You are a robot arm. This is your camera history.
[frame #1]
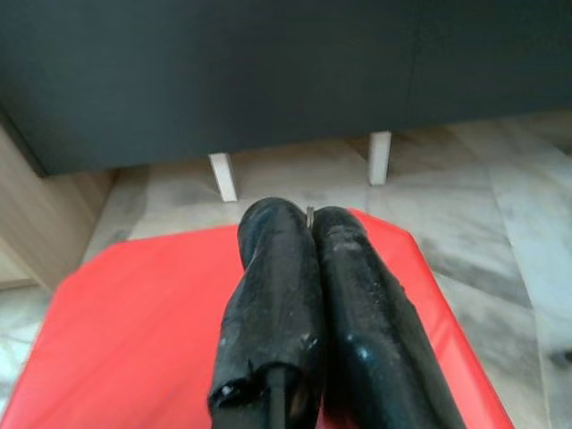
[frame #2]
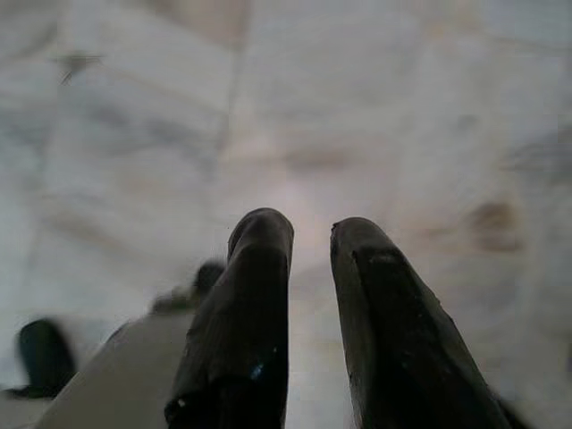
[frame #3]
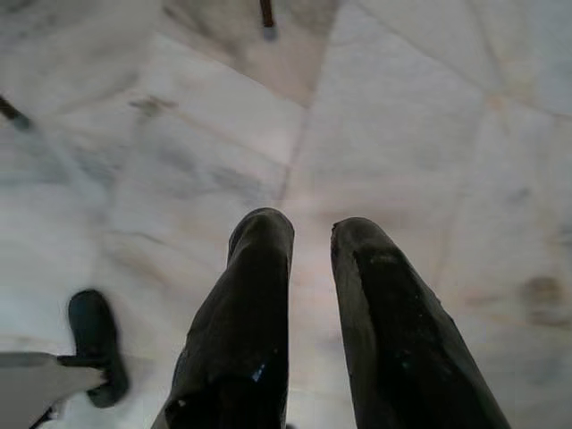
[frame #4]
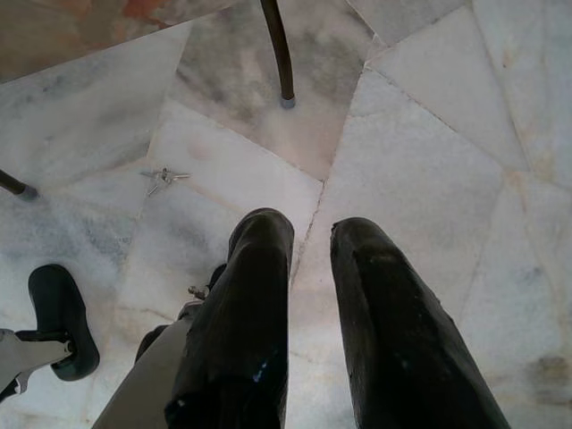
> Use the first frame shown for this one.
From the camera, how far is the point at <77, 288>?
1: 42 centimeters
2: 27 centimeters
2
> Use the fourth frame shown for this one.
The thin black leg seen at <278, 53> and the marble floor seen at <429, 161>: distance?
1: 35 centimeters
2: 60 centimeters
1
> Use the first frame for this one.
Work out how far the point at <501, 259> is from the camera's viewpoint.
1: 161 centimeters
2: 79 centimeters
2
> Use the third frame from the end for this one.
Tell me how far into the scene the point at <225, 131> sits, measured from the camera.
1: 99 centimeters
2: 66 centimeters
2
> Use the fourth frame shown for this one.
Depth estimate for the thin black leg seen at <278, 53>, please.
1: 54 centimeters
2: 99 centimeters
1
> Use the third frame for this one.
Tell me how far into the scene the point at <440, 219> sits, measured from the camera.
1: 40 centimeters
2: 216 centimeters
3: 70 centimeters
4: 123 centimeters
3
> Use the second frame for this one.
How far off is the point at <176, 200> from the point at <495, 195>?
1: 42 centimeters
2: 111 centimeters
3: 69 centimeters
3
